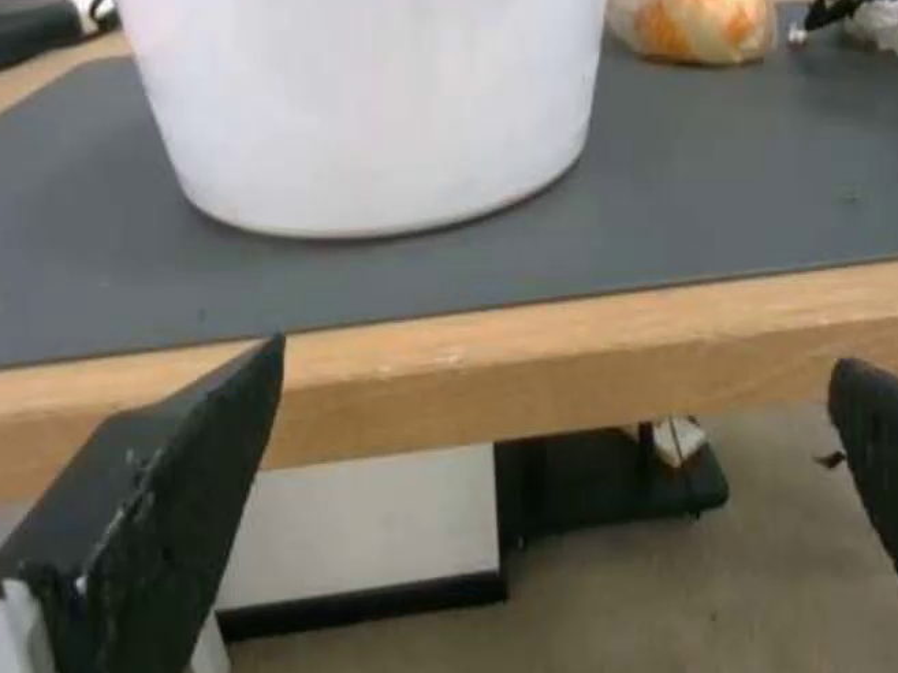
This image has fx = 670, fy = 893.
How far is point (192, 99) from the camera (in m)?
0.24
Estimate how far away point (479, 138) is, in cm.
24.3
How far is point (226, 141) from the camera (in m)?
0.24
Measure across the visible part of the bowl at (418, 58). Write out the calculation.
Physical size ≈ 18.0 cm
Edges: (134, 58), (599, 58)
Size in the image = 599 - 134 = 465 px
